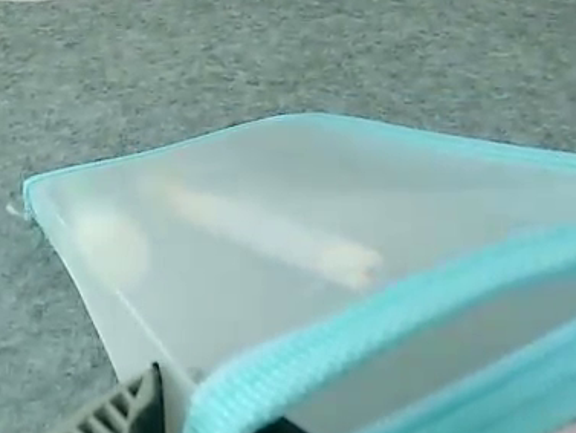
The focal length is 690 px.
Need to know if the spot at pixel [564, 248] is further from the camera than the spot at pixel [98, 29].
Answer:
nope
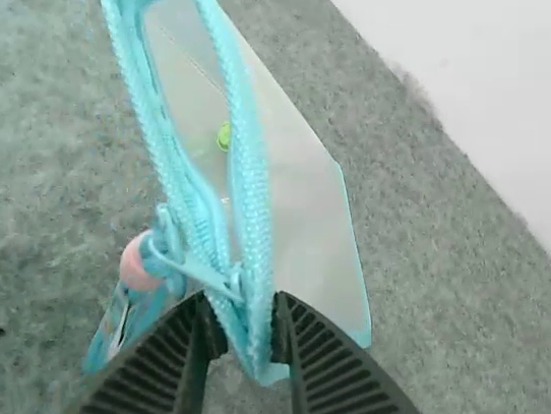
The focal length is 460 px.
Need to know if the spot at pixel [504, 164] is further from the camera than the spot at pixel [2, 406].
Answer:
yep
